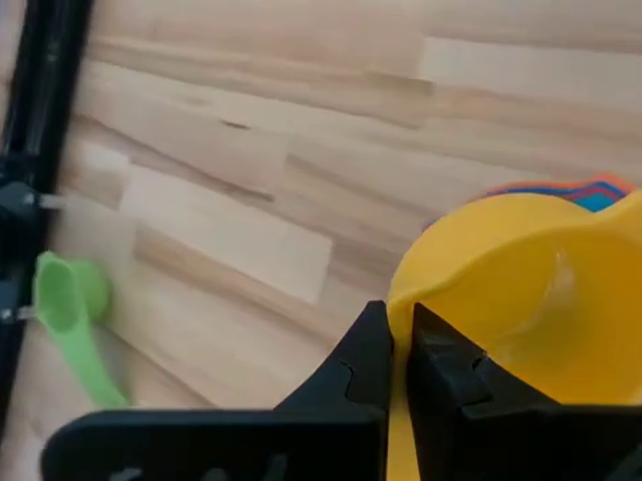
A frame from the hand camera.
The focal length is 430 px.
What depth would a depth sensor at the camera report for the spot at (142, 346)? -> 34.4 cm
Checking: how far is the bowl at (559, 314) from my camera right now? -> 12.3 cm
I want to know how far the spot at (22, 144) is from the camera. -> 43.2 cm
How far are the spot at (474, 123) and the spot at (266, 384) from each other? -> 19.6 cm
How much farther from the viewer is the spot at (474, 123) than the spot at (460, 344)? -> 13.4 cm
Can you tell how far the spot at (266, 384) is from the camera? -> 27.6 cm
